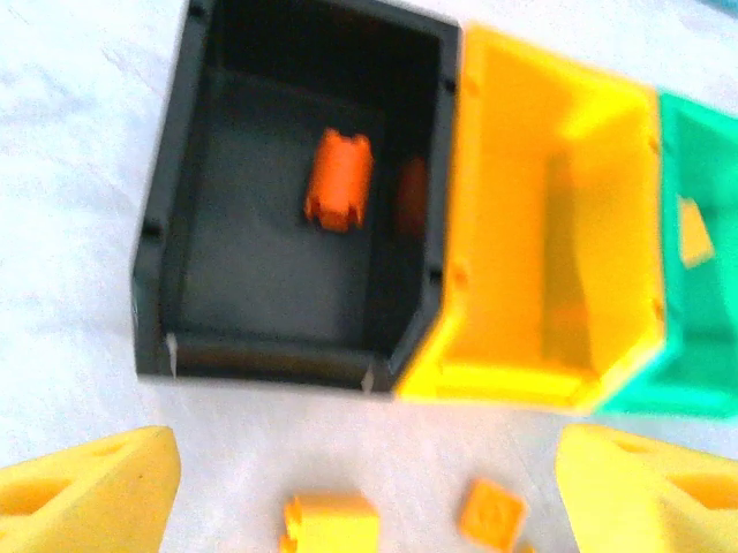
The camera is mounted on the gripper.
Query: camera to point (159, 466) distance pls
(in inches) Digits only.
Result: 3.4
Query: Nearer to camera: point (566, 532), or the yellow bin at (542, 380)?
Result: yellow bin at (542, 380)
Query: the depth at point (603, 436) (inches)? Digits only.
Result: 3.2
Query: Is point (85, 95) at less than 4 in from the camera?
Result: no
